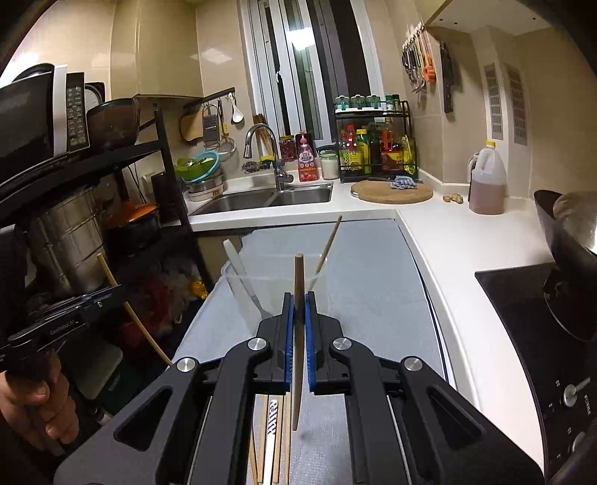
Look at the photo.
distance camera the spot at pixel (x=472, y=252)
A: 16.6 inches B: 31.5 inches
A
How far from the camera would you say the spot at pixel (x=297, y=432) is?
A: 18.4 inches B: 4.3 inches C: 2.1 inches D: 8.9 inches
D
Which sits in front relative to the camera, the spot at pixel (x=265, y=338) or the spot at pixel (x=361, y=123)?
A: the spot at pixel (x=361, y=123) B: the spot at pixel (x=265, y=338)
B
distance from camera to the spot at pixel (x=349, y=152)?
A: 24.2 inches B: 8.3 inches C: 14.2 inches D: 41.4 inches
D
